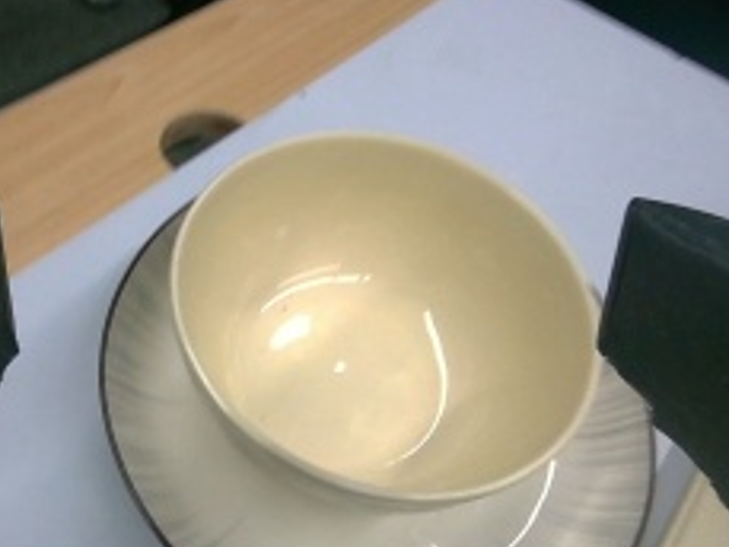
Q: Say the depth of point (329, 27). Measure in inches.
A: 16.6 in
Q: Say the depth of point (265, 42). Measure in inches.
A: 15.8 in
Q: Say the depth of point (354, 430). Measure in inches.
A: 9.7 in
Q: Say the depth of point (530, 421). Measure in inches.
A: 8.2 in
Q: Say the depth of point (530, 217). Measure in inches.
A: 8.9 in
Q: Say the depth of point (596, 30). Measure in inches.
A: 17.4 in
